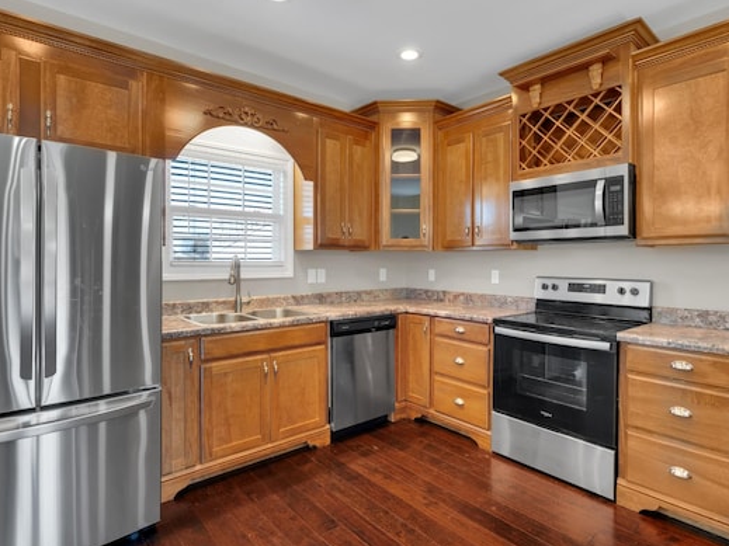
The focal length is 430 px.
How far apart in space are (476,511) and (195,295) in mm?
2270

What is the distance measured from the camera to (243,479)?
2.67 meters

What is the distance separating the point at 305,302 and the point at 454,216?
145 centimetres

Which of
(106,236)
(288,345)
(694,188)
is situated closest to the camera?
(106,236)

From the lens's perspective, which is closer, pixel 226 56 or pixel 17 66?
pixel 17 66

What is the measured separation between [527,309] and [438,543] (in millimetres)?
1933

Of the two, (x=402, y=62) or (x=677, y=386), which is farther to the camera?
(x=402, y=62)

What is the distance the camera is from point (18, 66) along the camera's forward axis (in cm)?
213

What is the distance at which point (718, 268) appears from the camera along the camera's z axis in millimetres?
2479

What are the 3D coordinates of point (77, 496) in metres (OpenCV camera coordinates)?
(-1.22, 0.95, 1.87)

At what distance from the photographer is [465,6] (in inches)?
96.0

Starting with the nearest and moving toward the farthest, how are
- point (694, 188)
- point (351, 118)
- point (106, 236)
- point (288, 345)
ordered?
1. point (106, 236)
2. point (694, 188)
3. point (288, 345)
4. point (351, 118)

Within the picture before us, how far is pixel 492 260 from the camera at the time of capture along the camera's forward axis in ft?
12.1

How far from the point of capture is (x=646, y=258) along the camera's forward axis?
2.77 metres

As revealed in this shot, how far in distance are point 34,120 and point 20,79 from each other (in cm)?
20

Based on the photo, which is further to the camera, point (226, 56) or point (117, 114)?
point (226, 56)

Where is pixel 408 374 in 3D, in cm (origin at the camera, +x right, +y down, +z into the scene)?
(36, 84, 358)

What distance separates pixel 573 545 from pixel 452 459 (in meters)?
0.96

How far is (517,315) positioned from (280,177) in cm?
219

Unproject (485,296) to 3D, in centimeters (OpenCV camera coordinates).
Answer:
(105, 21, 373)

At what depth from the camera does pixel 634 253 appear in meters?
2.83

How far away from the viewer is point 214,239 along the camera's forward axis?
10.8ft

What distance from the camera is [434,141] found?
369 centimetres
